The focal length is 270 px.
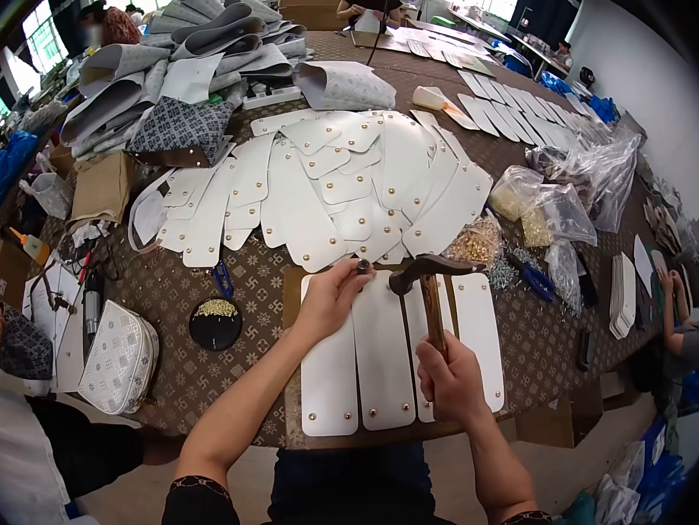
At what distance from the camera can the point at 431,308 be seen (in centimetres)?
30.3

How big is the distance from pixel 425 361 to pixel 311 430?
0.21 meters

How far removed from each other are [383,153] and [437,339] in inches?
13.47

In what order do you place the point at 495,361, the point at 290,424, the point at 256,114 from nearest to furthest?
the point at 290,424
the point at 495,361
the point at 256,114

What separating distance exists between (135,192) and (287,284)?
0.49m

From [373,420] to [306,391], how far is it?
11.5 cm

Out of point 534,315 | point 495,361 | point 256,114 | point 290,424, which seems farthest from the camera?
point 256,114

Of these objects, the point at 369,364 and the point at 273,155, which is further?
the point at 273,155

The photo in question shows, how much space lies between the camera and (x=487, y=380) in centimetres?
39.8

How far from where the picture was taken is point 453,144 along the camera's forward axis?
65.9 centimetres

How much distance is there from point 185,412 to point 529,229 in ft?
2.79

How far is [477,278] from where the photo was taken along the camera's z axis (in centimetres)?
49.0

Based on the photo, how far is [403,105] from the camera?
783 millimetres

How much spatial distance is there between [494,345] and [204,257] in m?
0.57

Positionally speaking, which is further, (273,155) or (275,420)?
(273,155)

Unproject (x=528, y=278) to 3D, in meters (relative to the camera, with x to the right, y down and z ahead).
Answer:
(0.413, 0.033, 0.516)

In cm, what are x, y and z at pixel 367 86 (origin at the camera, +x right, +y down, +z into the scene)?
(6.0, -50.1, 64.6)

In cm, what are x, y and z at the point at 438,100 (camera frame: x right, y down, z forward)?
(30.8, -54.3, 75.1)

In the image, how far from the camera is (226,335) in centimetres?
41.6

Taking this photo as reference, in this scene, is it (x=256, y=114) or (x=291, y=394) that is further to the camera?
(x=256, y=114)

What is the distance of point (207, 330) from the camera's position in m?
0.41

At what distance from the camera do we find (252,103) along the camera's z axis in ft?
2.26

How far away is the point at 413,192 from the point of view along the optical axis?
46.9 centimetres
